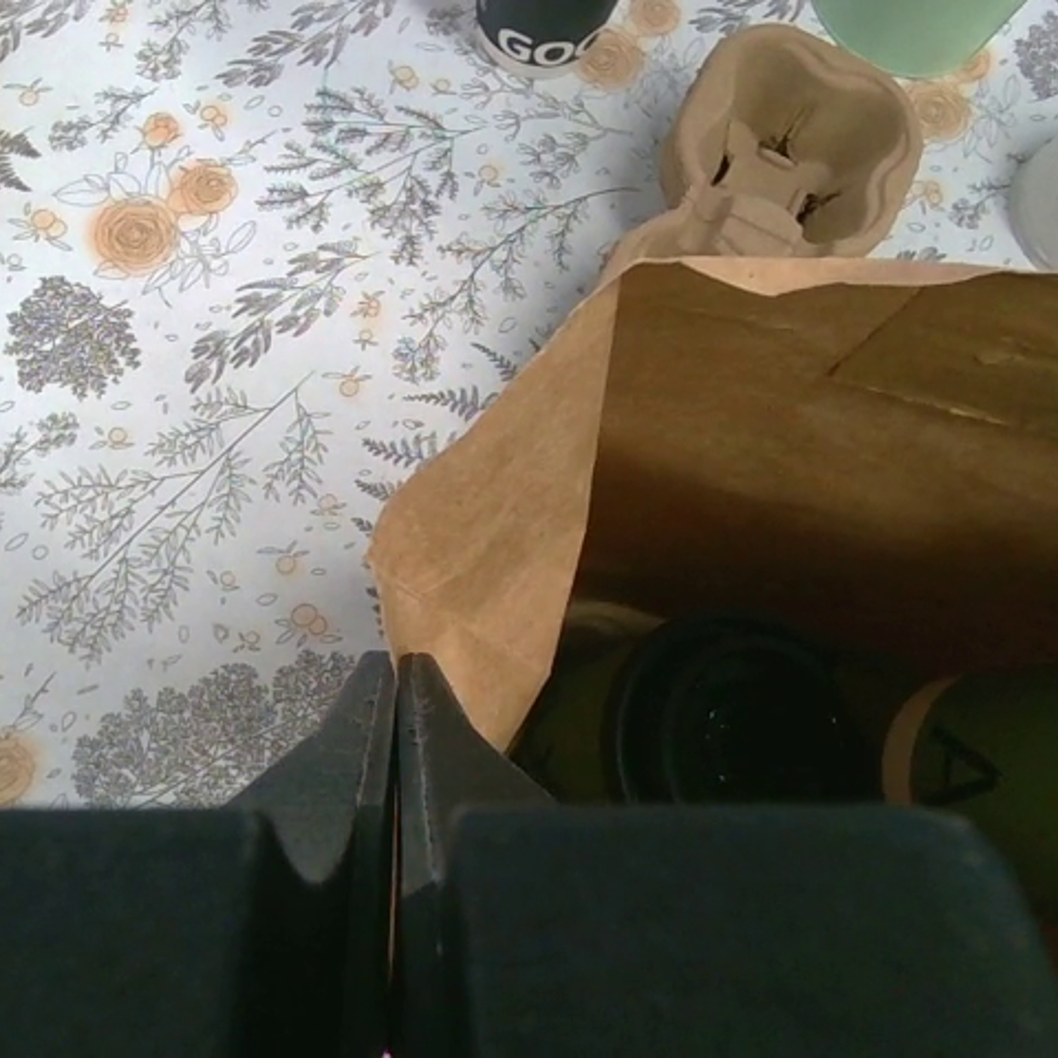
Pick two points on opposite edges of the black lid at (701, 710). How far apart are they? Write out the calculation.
Physical span ≈ 6.8 cm
Opposite edges: (609, 710), (845, 710)
Apparent span = 845 - 609 = 236 px
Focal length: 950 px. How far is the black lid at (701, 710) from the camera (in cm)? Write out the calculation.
Depth = focal length * physical span / apparent span = 950 * 6.8 / 236 = 27.4 cm
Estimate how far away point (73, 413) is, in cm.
43.0
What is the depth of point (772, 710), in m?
0.266
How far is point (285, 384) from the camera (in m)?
0.442
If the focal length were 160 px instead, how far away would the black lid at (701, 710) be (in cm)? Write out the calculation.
Depth = focal length * physical span / apparent span = 160 * 6.8 / 236 = 4.6 cm
